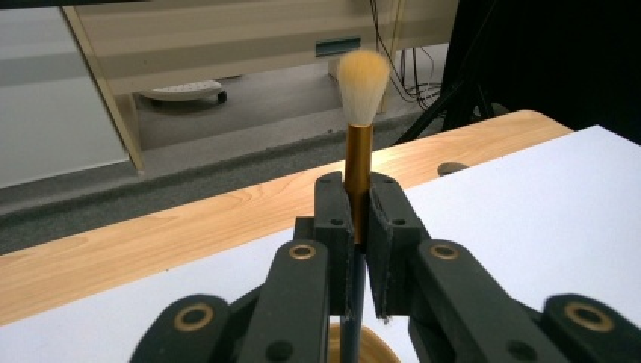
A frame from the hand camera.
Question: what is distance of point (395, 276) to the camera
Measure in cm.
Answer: Depth: 8.1 cm.

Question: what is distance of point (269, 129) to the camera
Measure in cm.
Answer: Depth: 157.6 cm.

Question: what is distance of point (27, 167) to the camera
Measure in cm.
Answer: Depth: 114.0 cm.

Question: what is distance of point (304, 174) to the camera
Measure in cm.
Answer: Depth: 41.0 cm.

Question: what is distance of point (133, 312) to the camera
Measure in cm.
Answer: Depth: 25.1 cm.

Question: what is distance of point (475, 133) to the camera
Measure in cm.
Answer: Depth: 48.7 cm.

